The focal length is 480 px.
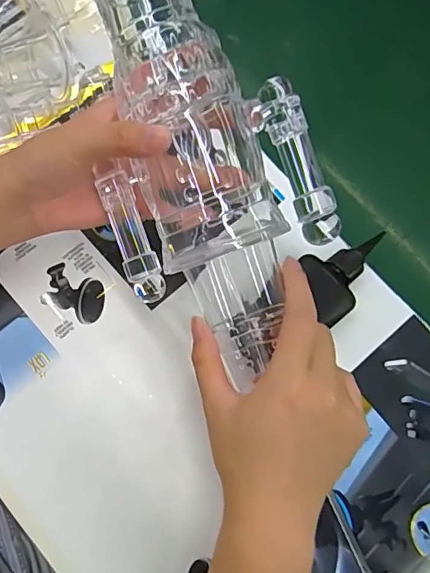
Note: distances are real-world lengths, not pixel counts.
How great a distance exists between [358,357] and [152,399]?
6.46 inches

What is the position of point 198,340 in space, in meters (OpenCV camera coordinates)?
(-0.012, 0.036, 0.293)

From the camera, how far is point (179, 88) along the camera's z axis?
0.267 meters

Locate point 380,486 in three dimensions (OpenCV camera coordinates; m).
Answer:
(0.120, 0.154, 0.371)

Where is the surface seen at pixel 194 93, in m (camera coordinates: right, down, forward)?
(-0.014, -0.101, 0.270)

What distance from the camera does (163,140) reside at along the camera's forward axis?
0.265m

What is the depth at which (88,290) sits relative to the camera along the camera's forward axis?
0.373 metres

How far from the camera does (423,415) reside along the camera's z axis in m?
0.392

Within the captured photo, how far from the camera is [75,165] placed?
28.1cm

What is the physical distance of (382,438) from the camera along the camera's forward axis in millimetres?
383

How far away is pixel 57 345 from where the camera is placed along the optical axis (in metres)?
0.355

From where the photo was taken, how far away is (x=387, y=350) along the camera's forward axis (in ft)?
1.309

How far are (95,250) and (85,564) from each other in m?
0.236

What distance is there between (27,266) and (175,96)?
184 mm

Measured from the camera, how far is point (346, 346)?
38.8cm

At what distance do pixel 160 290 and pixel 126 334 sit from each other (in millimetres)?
73

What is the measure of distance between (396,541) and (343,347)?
0.479 ft

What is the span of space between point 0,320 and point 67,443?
0.109m
